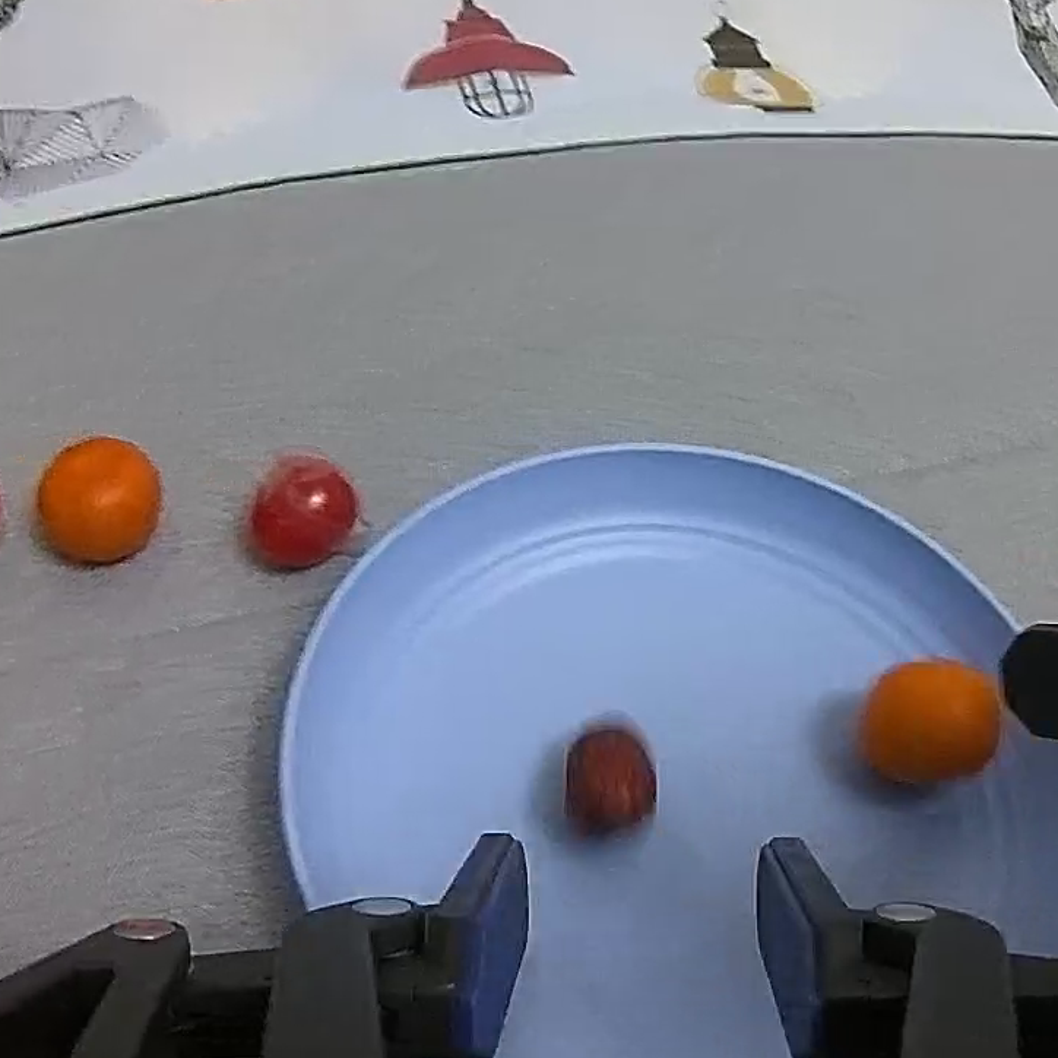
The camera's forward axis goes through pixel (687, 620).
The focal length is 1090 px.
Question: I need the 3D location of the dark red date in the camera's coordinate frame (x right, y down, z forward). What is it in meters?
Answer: -0.008, 0.042, 0.252

